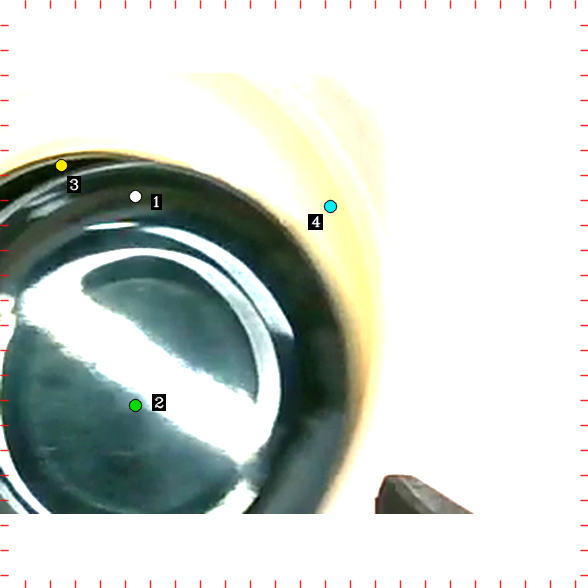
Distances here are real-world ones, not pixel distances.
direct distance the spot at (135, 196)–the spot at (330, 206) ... 0.083 m.
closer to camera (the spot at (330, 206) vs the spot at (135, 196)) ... The spot at (135, 196).
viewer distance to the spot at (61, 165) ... 0.245 m.
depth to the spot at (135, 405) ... 0.247 m.
